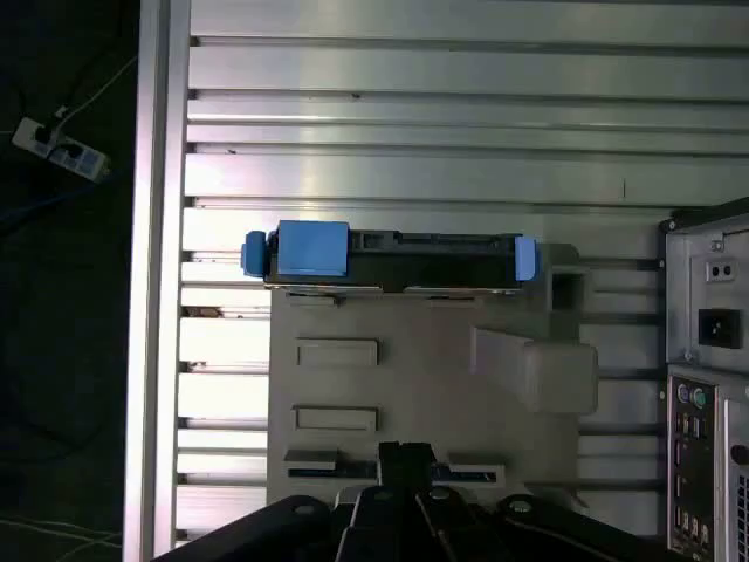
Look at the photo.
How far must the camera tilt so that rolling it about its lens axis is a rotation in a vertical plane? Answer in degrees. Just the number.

87

